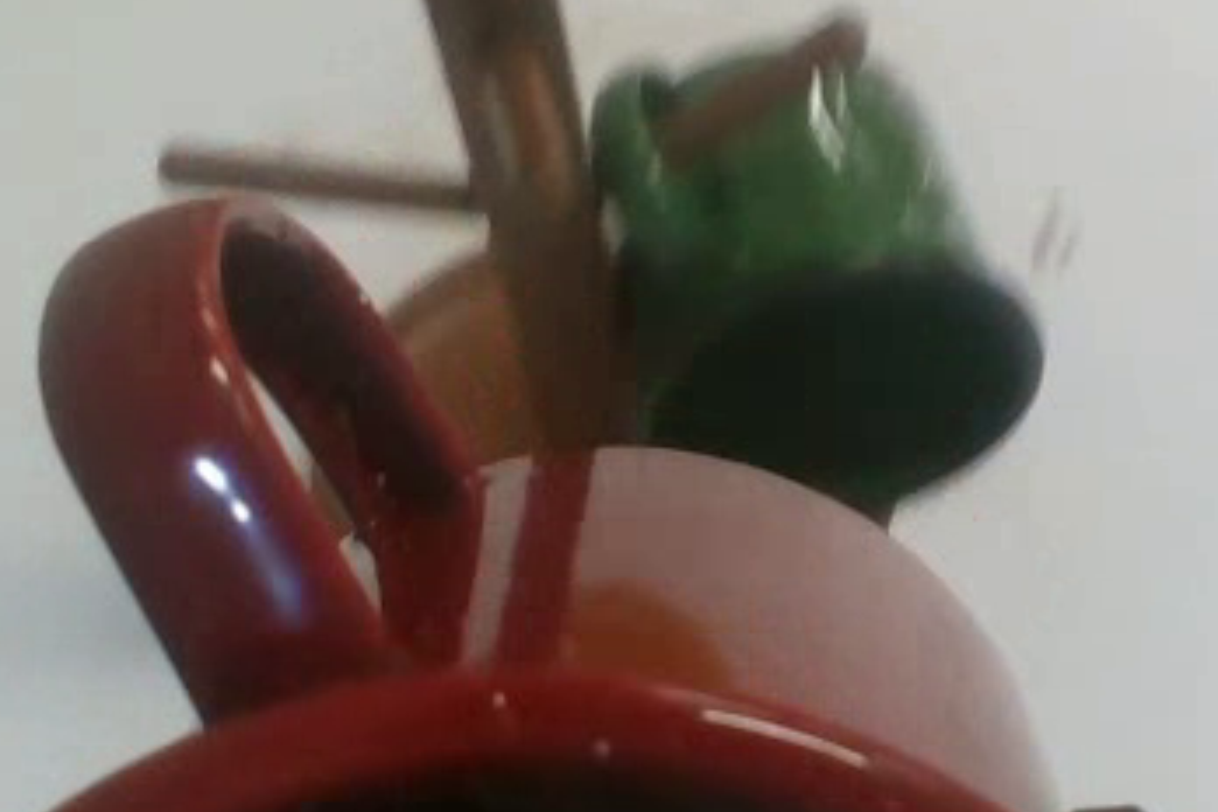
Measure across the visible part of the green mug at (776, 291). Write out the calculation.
Physical span ≈ 7.0 cm
Opposite edges: (631, 317), (973, 258)
Span in pixels = √((973 − 631)² + (317 − 258)²) = 347 px
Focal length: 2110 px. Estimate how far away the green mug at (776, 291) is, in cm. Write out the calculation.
Distance from the camera = focal length × physical span ÷ span in pixels = 2110 × 7.0 ÷ 347 = 42.6 cm
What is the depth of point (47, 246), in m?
0.60
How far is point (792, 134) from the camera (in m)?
0.41
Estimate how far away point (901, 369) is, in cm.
46.6
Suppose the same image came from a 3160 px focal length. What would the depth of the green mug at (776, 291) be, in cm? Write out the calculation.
Distance from the camera = focal length × physical span ÷ span in pixels = 3160 × 7.0 ÷ 347 = 63.7 cm
